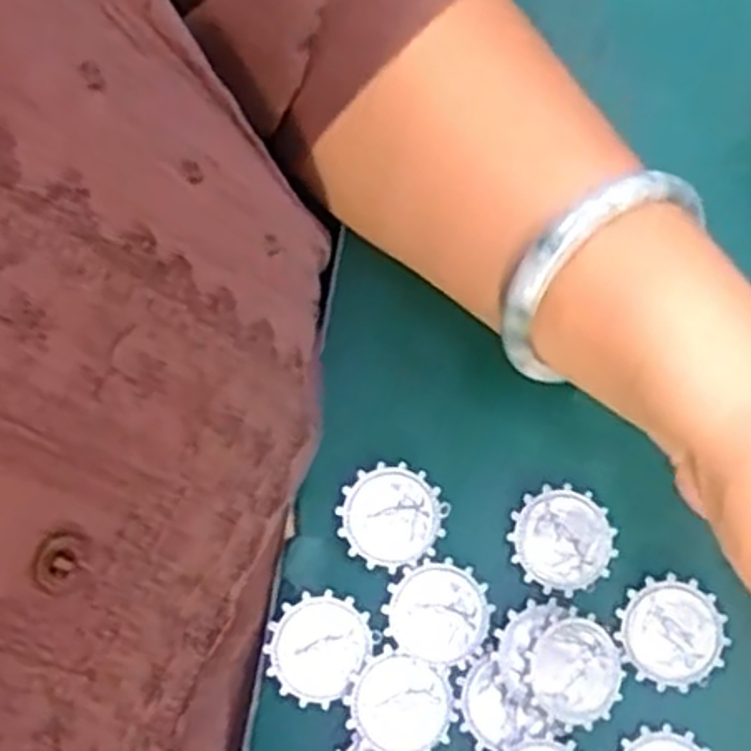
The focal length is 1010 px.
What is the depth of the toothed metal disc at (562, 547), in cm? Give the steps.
Edge pixels: (566, 484), (566, 597)
True span ~ 3.6 cm
Apparent span = 597 - 484 = 113 px
Distance = focal length * true span / apparent span = 1010 * 3.6 / 113 = 32.2 cm
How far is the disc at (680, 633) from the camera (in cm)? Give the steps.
Edge pixels: (671, 574), (672, 688)
True span ~ 3.6 cm
Apparent span = sqrt((672 - 671)**2 + (688 - 574)**2) = 114 px
Distance = focal length * true span / apparent span = 1010 * 3.6 / 114 = 31.9 cm
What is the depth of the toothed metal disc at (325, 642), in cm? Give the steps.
Edge pixels: (326, 590), (326, 708)
True span ~ 3.7 cm
Apparent span = 708 - 590 = 118 px
Distance = focal length * true span / apparent span = 1010 * 3.7 / 118 = 31.7 cm
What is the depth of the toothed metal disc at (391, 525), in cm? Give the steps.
Edge pixels: (335, 512), (448, 512)
True span ~ 3.7 cm
Apparent span = 448 - 335 = 113 px
Distance = focal length * true span / apparent span = 1010 * 3.7 / 113 = 33.1 cm
